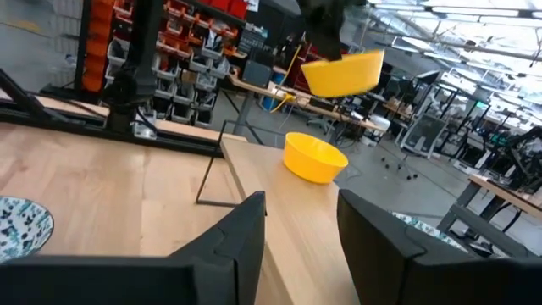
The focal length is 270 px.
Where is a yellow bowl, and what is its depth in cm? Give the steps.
Position in the image: (315, 160)
Endpoints: (284, 147), (340, 171)
Size in the image = sqrt((340 - 284)^2 + (171 - 147)^2) = 61 px
True size ≈ 10.2 cm
Depth = focal length * true size / size in the image = 270 * 10.2 / 61 = 45.1 cm
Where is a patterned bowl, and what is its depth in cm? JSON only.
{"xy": [27, 224], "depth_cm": 32.2}
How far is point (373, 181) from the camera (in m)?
3.590
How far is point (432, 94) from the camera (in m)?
5.070
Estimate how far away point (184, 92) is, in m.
2.303
